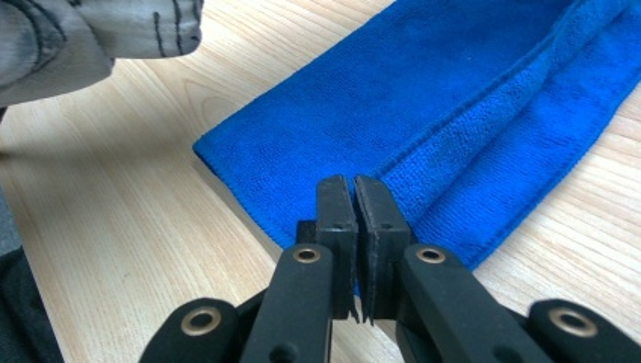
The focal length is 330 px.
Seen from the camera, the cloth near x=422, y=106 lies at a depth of 18.2 centimetres.
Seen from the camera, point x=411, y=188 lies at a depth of 12.6 centimetres.
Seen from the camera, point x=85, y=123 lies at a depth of 22.3 centimetres.
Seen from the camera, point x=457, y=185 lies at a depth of 14.9 centimetres.
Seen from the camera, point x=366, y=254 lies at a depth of 7.8 centimetres.
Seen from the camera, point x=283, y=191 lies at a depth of 16.3 centimetres.
